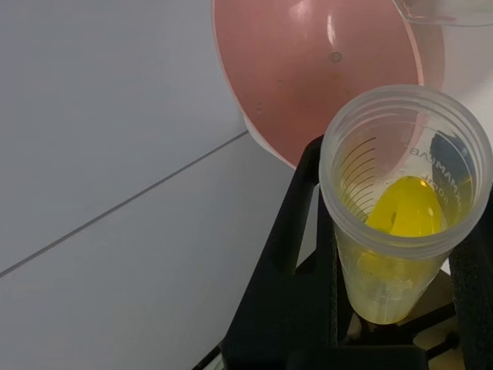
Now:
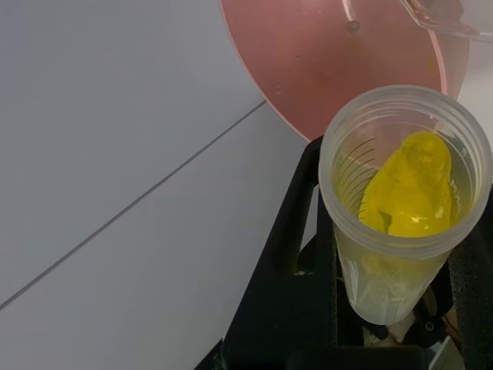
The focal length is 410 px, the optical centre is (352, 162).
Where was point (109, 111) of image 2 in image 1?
[82, 119]
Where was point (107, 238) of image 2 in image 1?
[55, 259]
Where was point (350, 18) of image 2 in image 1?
[334, 48]
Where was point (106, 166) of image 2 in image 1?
[69, 178]
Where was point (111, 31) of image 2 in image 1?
[98, 38]
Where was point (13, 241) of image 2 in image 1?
out of view
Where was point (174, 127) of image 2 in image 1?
[146, 147]
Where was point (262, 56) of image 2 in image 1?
[246, 75]
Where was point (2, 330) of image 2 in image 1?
out of view
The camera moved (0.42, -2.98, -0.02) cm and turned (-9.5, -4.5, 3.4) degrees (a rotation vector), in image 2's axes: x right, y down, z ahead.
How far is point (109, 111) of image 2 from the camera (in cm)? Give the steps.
In image 1: (82, 119)
Lens distortion: small
With the camera's turn undone = (82, 119) rotated by (9.5, 4.5, -3.4) degrees = (115, 67)
Disparity in y = 67 - 111 = -44 px
Pixels from centre = 67 - 162 = -95 px
Depth = (focal length · move down - pixels from centre · move ahead) / disparity = (410 · (-2.98) - (-95) · (-0.02)) / (-44) = (-1221.8 - 1.9) / (-44) = -1223.7 / (-44) = 27.8 cm
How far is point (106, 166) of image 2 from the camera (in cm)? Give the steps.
In image 1: (69, 178)
Lens distortion: small
With the camera's turn undone = (69, 178) rotated by (9.5, 4.5, -3.4) degrees = (113, 126)
Disparity in y = 126 - 166 = -40 px
Pixels from centre = 126 - 162 = -36 px
Depth = (focal length · move down - pixels from centre · move ahead) / disparity = (410 · (-2.98) - (-36) · (-0.02)) / (-40) = (-1221.8 - 0.72) / (-40) = -1222.52 / (-40) = 30.6 cm
